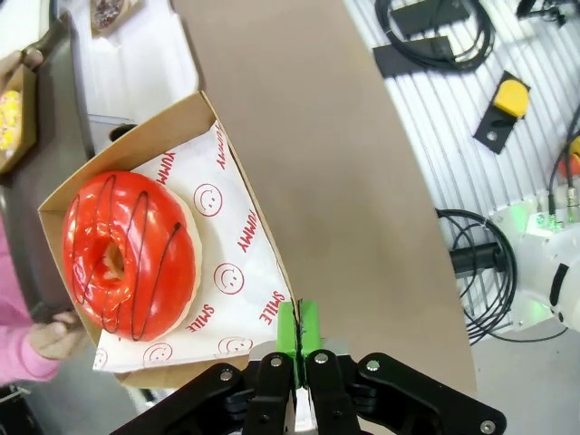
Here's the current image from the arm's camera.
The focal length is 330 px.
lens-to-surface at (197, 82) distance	18 inches
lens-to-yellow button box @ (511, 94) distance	17 inches
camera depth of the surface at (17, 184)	15 inches
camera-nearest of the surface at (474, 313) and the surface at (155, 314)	The surface at (155, 314)
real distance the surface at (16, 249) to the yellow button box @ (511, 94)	34 inches
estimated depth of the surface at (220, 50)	19 inches
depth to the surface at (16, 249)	15 inches
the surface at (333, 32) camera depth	17 inches
